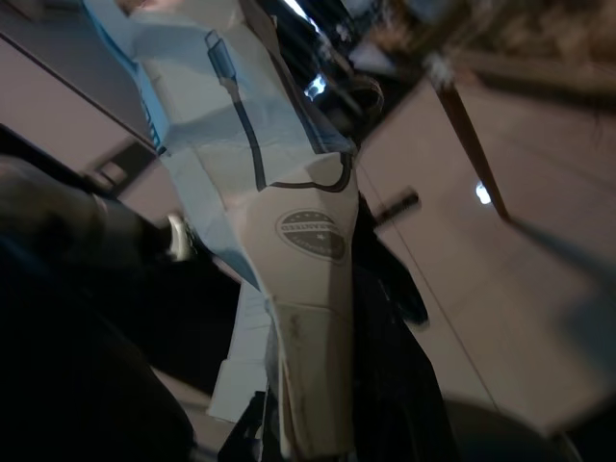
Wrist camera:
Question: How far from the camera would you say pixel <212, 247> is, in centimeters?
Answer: 8.6 centimeters

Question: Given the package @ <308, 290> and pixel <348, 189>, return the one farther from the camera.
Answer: Pixel <348, 189>

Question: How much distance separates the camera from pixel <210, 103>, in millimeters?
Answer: 114 millimeters

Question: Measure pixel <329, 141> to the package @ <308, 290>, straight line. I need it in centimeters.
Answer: 5.3 centimeters

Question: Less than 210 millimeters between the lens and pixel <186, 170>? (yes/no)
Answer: Yes

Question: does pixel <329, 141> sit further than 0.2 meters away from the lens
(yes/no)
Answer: No

